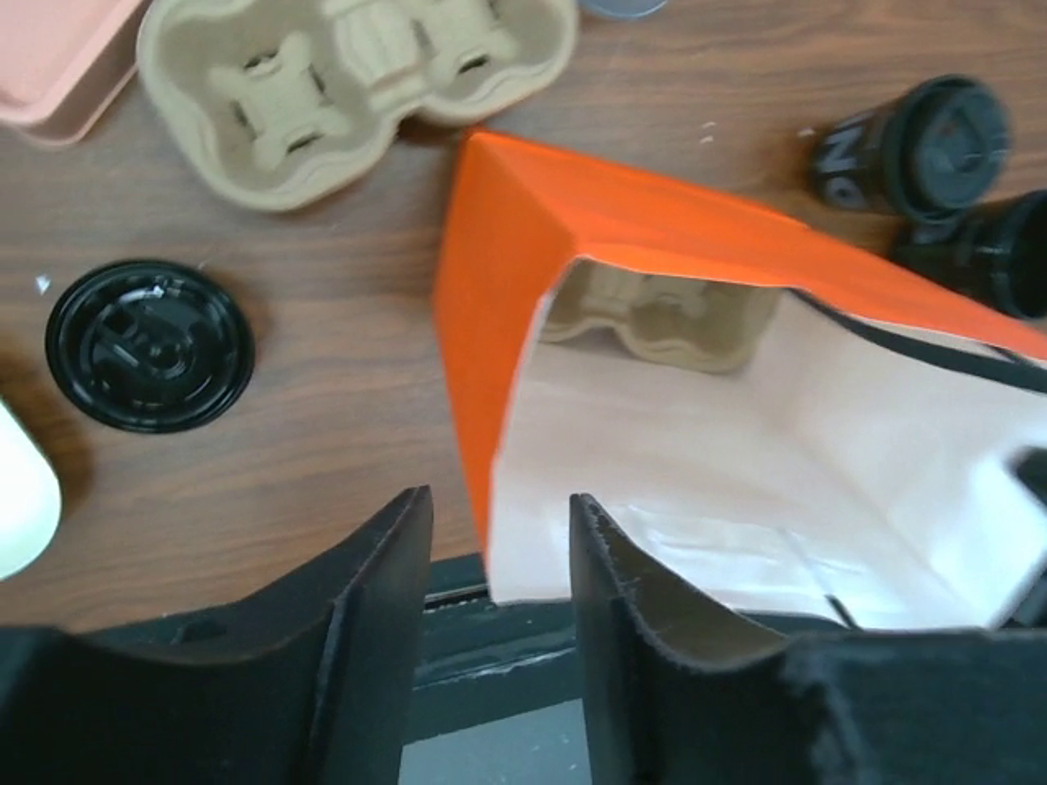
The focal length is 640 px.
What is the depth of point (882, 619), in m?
0.242
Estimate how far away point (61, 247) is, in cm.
35.0
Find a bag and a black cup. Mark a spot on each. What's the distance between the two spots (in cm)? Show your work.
Bag: at (826, 470), depth: about 35.3 cm
Black cup: at (921, 156), depth: about 37.8 cm
Gap across the image: about 19.8 cm
Depth gap = 37.8 - 35.3 = 2.5 cm
Total distance = sqrt(gap across the image^2 + depth gap^2) = sqrt(19.8^2 + 2.5^2) = 20.0 cm
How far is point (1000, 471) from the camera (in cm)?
25.9
